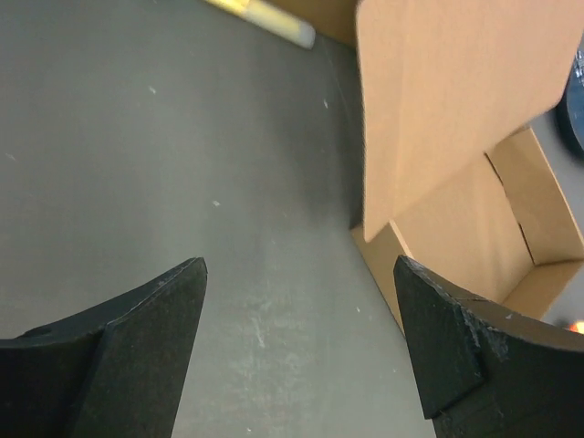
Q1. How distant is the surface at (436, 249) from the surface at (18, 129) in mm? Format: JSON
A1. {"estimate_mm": 398}

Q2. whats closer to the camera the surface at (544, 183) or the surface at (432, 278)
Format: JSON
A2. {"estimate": "surface at (432, 278)"}

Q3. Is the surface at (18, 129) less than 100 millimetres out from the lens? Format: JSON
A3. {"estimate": false}

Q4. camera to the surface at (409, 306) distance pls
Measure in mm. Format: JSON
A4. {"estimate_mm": 128}

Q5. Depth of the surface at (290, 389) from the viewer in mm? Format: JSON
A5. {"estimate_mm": 301}

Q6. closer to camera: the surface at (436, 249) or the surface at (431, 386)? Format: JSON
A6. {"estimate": "surface at (431, 386)"}

